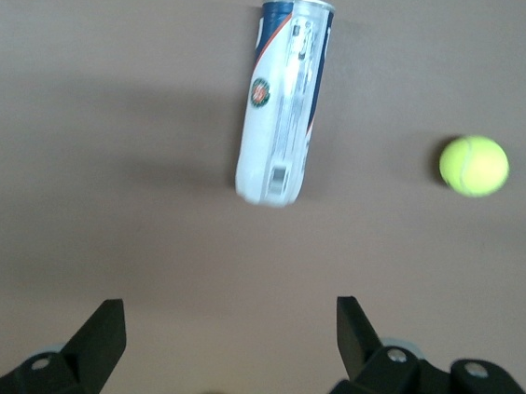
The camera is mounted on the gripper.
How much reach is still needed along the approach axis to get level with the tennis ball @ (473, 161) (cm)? 22.5 cm
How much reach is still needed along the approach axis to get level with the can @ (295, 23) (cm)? 19.5 cm
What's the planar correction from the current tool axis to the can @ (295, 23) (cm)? 5.0 cm to the right; 17.8 cm up
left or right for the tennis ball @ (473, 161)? right
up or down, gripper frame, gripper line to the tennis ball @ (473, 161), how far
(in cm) 4.5 cm up
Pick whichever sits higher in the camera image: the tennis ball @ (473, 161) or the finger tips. the tennis ball @ (473, 161)
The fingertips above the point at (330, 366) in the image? yes
